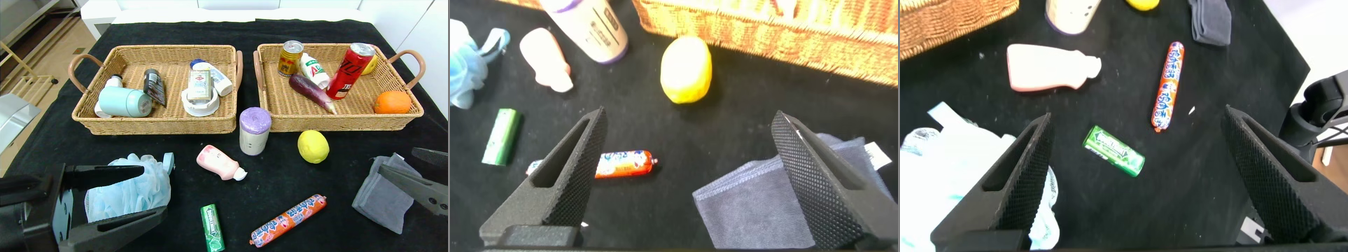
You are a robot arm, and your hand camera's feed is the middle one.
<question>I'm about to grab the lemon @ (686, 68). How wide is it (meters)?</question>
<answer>0.06 meters.</answer>
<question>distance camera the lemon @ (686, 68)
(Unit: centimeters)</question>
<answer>25 centimeters.</answer>
